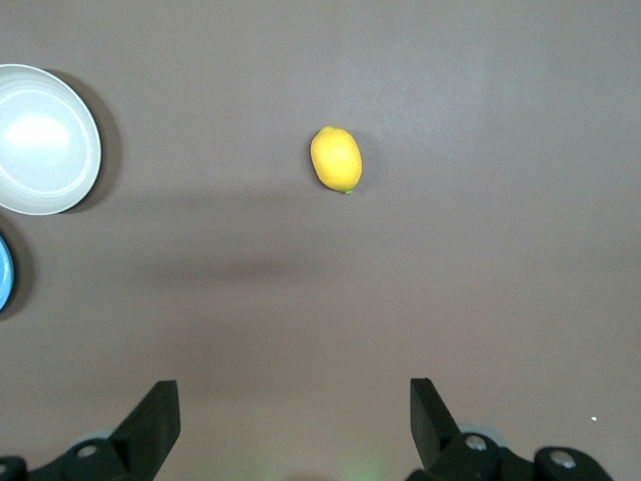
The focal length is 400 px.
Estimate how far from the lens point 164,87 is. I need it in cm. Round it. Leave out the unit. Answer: 53
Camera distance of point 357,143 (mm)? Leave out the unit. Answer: 545
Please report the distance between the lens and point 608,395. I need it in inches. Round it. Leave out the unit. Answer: 25
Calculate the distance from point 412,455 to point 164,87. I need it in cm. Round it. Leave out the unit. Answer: 69
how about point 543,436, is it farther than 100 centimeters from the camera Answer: No.
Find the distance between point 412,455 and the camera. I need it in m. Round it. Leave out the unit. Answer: 0.65
